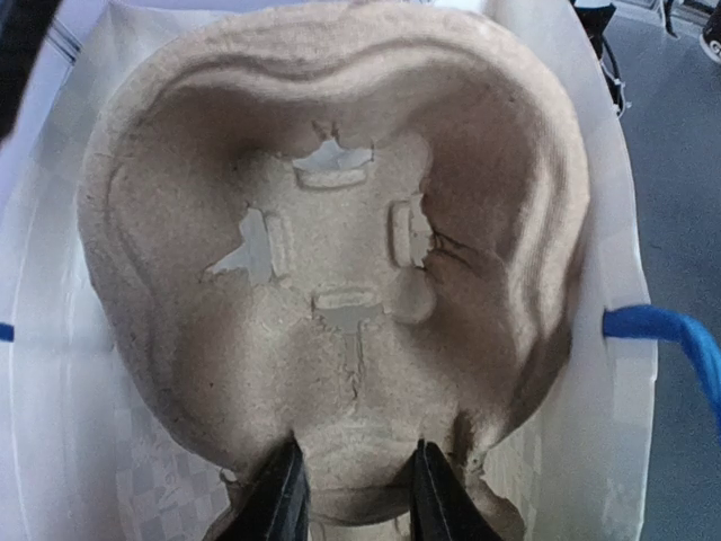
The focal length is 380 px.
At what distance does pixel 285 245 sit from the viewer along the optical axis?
111mm

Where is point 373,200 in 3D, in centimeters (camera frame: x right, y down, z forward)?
(0.5, -1.9, 10.9)

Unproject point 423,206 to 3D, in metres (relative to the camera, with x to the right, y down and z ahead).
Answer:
(0.019, -0.017, 0.109)

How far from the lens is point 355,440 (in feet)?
0.269

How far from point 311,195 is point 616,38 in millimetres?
521

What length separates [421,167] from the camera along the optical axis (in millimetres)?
104

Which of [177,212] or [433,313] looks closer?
[177,212]

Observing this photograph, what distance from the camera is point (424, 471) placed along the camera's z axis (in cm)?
7.8

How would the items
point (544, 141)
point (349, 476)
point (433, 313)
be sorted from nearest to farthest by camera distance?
point (544, 141), point (349, 476), point (433, 313)

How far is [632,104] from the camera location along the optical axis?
1.128 ft

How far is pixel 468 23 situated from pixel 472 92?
0.59 inches

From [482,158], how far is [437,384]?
0.190 ft

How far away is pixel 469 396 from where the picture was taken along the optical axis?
91 millimetres

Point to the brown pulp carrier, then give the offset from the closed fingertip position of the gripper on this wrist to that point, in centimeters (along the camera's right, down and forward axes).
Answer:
(339, 225), offset (-0.5, -6.3, 1.8)

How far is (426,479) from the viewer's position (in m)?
0.074

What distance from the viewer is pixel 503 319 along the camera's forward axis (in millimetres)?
81

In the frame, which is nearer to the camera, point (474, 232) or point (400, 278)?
point (474, 232)
